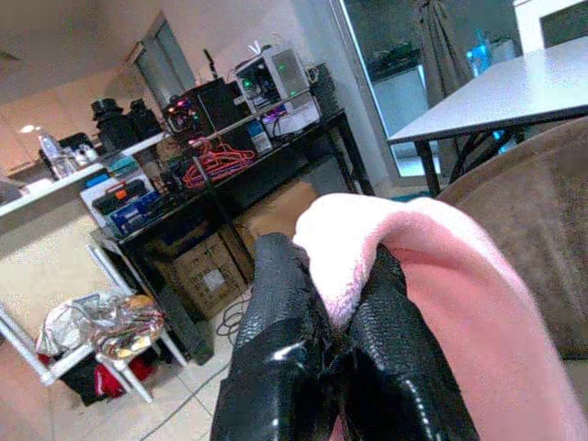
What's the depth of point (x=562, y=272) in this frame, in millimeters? About 581 mm.
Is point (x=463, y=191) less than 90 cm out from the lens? Yep.
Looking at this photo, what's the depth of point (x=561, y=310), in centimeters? About 59.5 cm.
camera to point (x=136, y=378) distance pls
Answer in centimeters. About 149.5 cm.
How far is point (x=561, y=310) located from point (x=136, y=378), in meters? About 1.486 m.
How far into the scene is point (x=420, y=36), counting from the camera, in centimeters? About 163.9 cm.
